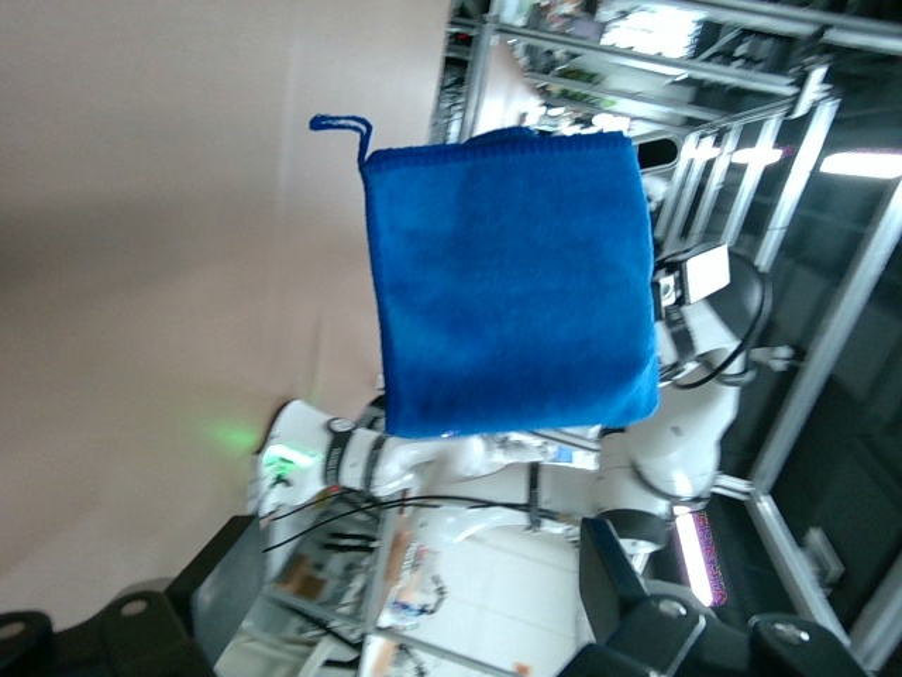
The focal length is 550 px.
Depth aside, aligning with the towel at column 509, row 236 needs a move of 1.2 in to the right and 3.9 in up.
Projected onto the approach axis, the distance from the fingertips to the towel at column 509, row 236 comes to 2.1 in.
